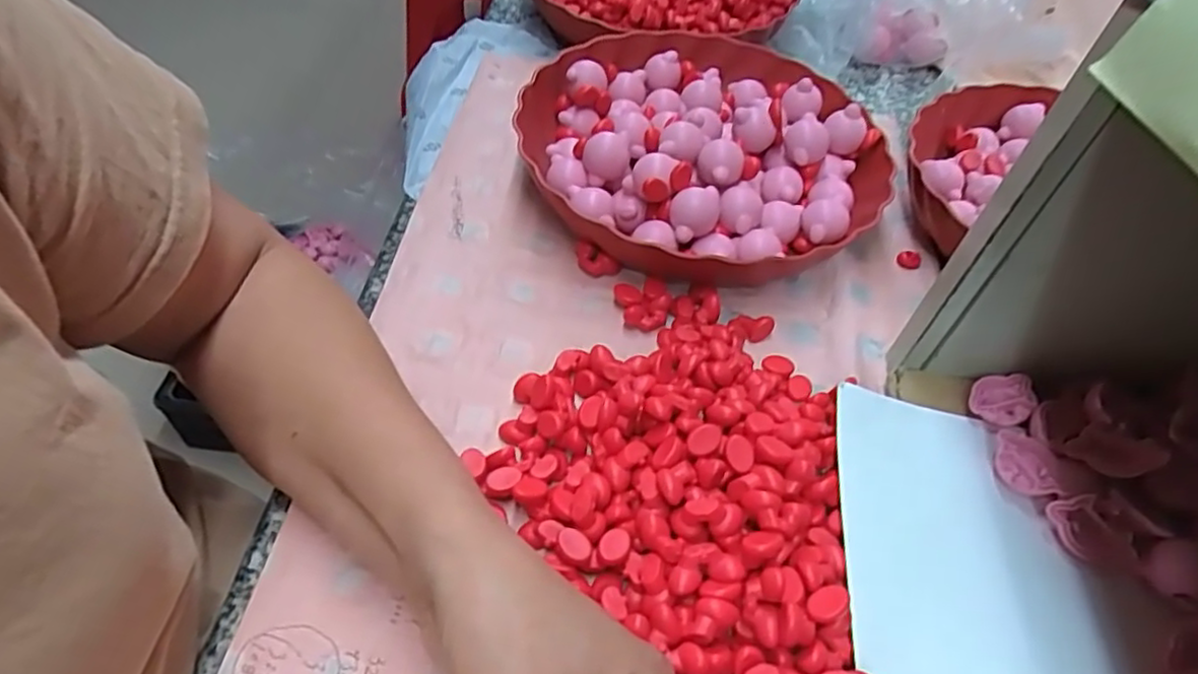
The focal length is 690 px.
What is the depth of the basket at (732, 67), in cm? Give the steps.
Endpoints: (511, 124), (894, 171)
True size ≈ 26.1 cm
Size in the image = √((894 - 511)² + (171 - 124)²) = 386 px
Distance from the camera = focal length × true size / size in the image = 690 × 26.1 / 386 = 46.7 cm
